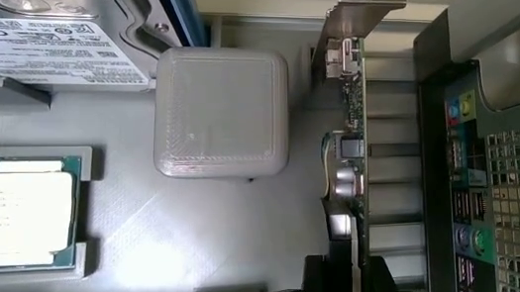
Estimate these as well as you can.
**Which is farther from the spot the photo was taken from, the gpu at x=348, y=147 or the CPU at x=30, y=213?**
CPU

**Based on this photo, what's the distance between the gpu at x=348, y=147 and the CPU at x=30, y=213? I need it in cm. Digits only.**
15.8

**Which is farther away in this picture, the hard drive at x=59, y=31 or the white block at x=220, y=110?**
hard drive

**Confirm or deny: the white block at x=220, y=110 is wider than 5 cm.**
No

